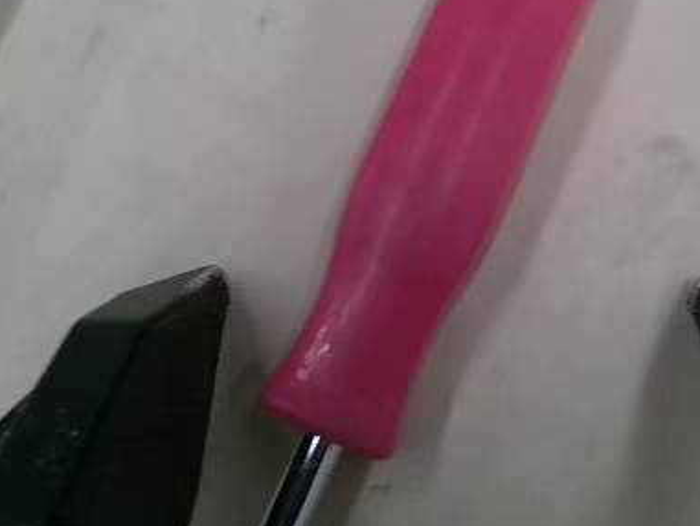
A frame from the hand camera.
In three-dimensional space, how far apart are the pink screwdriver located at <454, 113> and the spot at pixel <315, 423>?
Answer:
Roughly 4.2 centimeters.
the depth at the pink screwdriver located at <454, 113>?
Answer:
Roughly 8.8 centimeters.
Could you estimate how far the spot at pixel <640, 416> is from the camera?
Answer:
Roughly 9.4 centimeters.
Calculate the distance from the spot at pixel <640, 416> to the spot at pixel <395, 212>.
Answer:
Roughly 4.4 centimeters.
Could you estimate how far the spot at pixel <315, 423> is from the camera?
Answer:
Roughly 8.5 centimeters.
